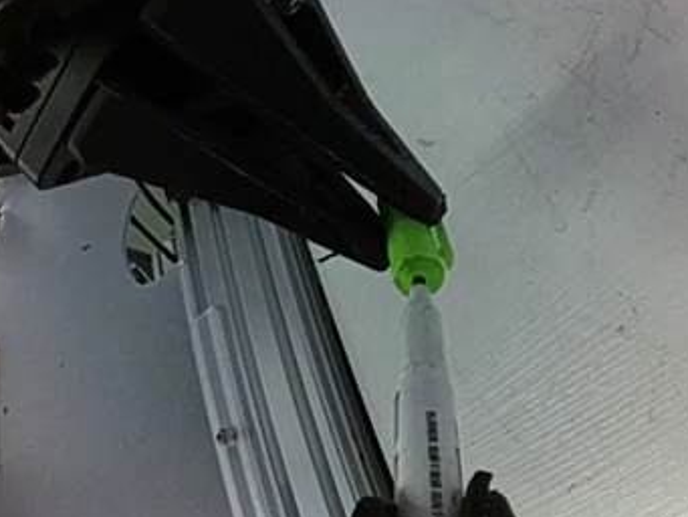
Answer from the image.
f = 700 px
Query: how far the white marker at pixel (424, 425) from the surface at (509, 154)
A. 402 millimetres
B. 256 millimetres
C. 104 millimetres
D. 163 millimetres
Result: B
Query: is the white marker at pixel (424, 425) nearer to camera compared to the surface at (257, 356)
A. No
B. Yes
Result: B
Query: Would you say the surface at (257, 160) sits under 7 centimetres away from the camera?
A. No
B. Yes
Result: A
